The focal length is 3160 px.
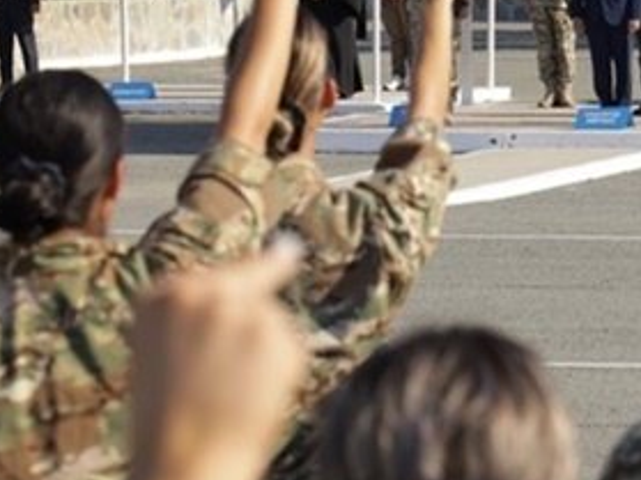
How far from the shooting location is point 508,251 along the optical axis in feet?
56.8

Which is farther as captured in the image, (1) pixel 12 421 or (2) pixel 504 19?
(2) pixel 504 19

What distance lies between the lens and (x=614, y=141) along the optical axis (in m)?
24.1

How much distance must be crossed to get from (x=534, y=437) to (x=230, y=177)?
2.29 m

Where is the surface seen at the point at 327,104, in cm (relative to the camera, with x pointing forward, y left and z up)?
(617, -1, 26)

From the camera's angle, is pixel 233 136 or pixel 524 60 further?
pixel 524 60

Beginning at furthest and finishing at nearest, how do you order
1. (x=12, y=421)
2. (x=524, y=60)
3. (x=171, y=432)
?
1. (x=524, y=60)
2. (x=12, y=421)
3. (x=171, y=432)

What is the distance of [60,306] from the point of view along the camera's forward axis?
487 centimetres

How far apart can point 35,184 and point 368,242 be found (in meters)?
0.94

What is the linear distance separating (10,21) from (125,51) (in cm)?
152

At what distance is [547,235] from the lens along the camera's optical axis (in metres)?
18.2

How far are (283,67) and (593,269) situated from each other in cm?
1111

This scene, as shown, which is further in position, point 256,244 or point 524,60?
point 524,60

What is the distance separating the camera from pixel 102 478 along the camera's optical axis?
4799 mm

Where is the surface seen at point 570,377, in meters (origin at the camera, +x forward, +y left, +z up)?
(12.61, -1.00, -0.55)

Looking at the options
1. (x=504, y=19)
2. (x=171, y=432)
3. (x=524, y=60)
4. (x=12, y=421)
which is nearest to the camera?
(x=171, y=432)

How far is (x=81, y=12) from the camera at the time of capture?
38141mm

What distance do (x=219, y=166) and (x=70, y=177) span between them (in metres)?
0.32

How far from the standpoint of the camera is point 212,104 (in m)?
30.2

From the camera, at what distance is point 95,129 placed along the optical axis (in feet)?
16.7

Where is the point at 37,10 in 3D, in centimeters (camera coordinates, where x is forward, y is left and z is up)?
(3327, 296, 241)

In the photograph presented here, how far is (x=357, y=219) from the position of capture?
5.76m

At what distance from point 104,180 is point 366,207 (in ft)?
2.66
